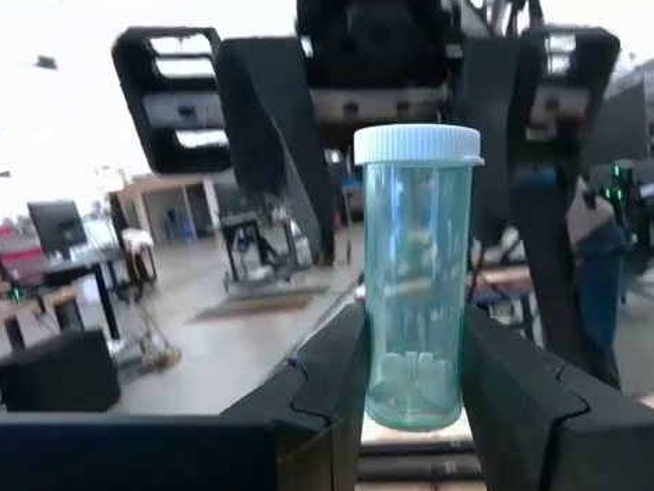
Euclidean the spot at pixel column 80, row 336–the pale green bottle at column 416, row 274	343 cm
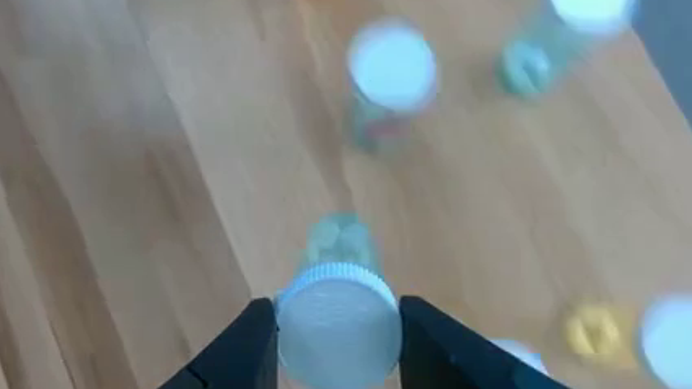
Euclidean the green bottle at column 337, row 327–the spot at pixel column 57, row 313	32 cm
